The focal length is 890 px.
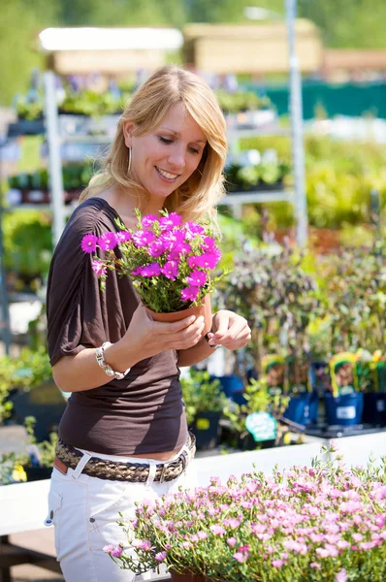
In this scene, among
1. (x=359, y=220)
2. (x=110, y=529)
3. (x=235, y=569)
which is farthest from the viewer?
(x=359, y=220)

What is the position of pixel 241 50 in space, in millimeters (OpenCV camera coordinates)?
(584, -2921, 10875)

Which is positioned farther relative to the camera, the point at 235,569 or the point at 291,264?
the point at 291,264

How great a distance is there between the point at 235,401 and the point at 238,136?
310 cm

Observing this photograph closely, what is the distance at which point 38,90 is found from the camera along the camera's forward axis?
640 cm

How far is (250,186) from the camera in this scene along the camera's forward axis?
21.0 ft

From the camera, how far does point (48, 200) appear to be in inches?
234

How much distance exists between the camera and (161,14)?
46000mm

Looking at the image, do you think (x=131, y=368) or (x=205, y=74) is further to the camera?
(x=205, y=74)

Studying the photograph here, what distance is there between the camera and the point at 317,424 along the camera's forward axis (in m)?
3.67

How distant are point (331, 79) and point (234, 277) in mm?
38504

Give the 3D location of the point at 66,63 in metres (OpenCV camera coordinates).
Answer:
(-1.32, -2.38, 9.34)

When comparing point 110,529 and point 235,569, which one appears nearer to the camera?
point 235,569

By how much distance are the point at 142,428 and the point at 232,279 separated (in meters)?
1.99

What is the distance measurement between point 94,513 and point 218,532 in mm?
370

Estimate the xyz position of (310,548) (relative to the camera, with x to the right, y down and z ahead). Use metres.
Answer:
(0.17, 0.37, 1.27)

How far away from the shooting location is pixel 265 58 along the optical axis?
10.8 meters

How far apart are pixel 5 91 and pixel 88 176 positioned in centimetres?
2786

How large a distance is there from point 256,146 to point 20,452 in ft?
35.9

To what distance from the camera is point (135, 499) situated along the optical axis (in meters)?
1.67

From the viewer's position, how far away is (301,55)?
10.0m

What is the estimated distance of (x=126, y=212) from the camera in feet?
5.88

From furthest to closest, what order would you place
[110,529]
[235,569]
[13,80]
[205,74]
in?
[13,80] > [205,74] > [110,529] > [235,569]
